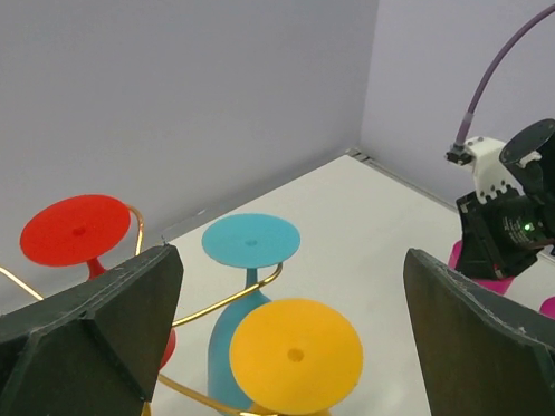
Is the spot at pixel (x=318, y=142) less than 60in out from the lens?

yes

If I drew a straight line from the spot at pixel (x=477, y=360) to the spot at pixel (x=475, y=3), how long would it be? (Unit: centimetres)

The distance is about 86.3cm.

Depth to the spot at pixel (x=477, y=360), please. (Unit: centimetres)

About 8.1cm.

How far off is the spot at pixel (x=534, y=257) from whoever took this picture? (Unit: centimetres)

About 45.3cm from the camera.

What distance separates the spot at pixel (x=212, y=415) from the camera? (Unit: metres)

I'd estimate 0.562m.

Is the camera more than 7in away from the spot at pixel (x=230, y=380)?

yes

